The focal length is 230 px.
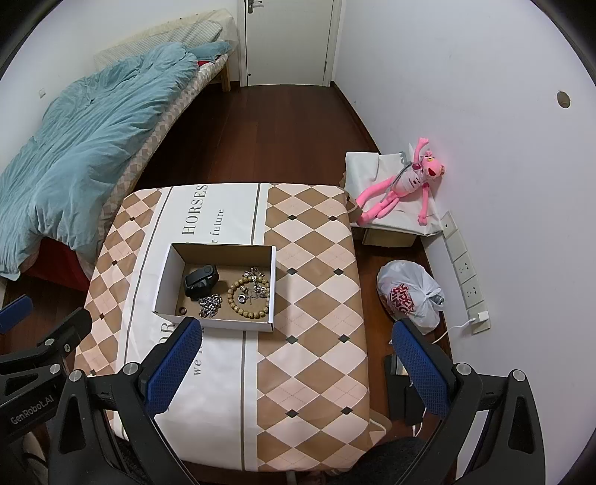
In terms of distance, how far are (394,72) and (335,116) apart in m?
0.79

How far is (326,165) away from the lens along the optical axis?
123.9cm

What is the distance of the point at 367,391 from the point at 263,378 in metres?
0.16

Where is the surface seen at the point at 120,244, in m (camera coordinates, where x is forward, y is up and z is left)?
(0.408, 0.020, 0.397)

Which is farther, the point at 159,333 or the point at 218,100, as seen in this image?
the point at 218,100

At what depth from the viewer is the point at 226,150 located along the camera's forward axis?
4.152 ft

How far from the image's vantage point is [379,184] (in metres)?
0.85

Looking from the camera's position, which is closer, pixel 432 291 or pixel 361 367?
pixel 361 367

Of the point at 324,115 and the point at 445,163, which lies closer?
the point at 445,163

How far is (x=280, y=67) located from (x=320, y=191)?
2101mm

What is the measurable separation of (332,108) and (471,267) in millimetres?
1692

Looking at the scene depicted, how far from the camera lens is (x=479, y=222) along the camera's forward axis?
0.54 meters

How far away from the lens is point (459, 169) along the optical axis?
1.971ft

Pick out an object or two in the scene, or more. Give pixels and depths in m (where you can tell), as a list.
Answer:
- shallow white cardboard box [166,278]: 0.323 m
- plastic bag [410,295]: 0.652 m
- pink plush toy [402,183]: 0.795 m
- wooden bead bracelet [249,295]
- blue duvet [82,149]
- power strip [466,272]: 0.615 m

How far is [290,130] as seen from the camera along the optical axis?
1410 mm

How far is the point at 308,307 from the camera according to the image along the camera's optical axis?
37.2 cm

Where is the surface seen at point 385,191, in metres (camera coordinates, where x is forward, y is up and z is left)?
(0.851, 0.251, -0.359)

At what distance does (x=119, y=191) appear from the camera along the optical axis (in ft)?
1.71
